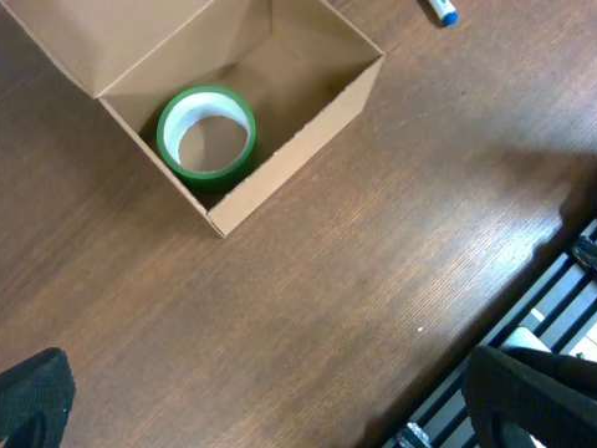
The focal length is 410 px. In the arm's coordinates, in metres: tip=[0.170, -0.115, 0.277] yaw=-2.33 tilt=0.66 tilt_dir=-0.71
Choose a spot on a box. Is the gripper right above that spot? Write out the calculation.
Box: pixel (138, 50)
Where the gripper would land: (282, 321)
Gap right in the image ≈ -0.117 m
Gap up in the image ≈ 0.217 m
Image right, in the arm's axes = (cos(yaw), sin(yaw)) = (cos(-2.33), sin(-2.33)) = (-0.688, -0.725)
Image up, in the arm's axes = (-sin(yaw), cos(yaw)) = (0.725, -0.688)
Move = gap right × image right + gap up × image up = -0.117 × (-0.688, -0.725) + 0.217 × (0.725, -0.688) = (0.238, -0.064) m
New position = tip + move = (0.170, -0.115) + (0.238, -0.064) = (0.408, -0.179) m
Distance to move = √(0.238² + (-0.064)²) = 0.246 m
Lined up (within 0.02 m)? 0.246 ≥ 0.02, so no
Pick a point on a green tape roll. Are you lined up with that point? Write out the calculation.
Green tape roll: pixel (204, 101)
Where the gripper would land: (282, 321)
Gap right in the image ≈ -0.075 m
Gap up in the image ≈ 0.206 m
Image right, in the arm's axes = (cos(yaw), sin(yaw)) = (cos(-2.33), sin(-2.33)) = (-0.688, -0.725)
Image up, in the arm's axes = (-sin(yaw), cos(yaw)) = (0.725, -0.688)
Move = gap right × image right + gap up × image up = -0.075 × (-0.688, -0.725) + 0.206 × (0.725, -0.688) = (0.201, -0.087) m
New position = tip + move = (0.170, -0.115) + (0.201, -0.087) = (0.371, -0.202) m
Distance to move = √(0.201² + (-0.087)²) = 0.219 m
Lined up (within 0.02 m)? 0.219 ≥ 0.02, so no
